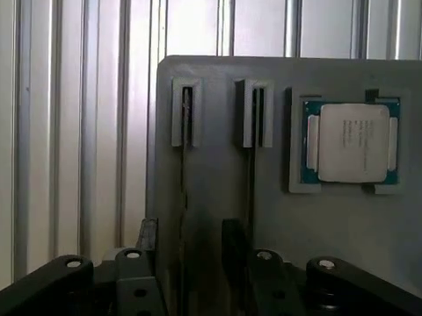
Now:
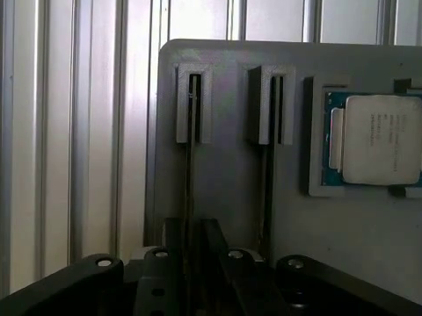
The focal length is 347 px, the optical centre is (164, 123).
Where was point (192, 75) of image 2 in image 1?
[184, 88]
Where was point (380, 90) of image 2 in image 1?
[351, 99]
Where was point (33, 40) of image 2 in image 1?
[47, 57]
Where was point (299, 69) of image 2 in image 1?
[279, 81]
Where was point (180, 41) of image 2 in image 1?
[175, 57]
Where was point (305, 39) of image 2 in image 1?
[287, 53]
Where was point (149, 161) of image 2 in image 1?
[149, 162]
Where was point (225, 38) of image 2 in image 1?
[215, 52]
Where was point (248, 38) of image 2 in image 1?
[235, 52]
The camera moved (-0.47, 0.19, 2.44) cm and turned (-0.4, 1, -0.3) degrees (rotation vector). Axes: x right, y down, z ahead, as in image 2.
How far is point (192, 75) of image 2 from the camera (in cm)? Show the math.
Match in image 1: (184, 88)
Lens distortion: small
With the camera's turn undone = (184, 88) rotated by (0.4, -1, 0.3) degrees = (178, 86)
Shift in x = 178 - 192 = -14 px
Pixels from centre = 178 - 164 = 14 px
Depth = (focal length * move right - pixels from centre * move ahead) / shift = (347 * (-0.47) - 14 * 2.44) / (-14) = (-163.09 - 34.16) / (-14) = -197.25 / (-14) = 14.1 cm
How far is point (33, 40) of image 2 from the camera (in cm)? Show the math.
Match in image 1: (47, 57)
Lens distortion: small
With the camera's turn undone = (47, 57) rotated by (0.4, -1, 0.3) degrees = (40, 53)
Shift in y = 53 - 40 = 13 px
Pixels from centre = 53 - 123 = -70 px
Depth = (focal length * move down - pixels from centre * move ahead) / shift = (347 * 0.19 - (-70) * 2.44) / 13 = (65.93 - (-170.8)) / 13 = 236.73 / 13 = 18.2 cm
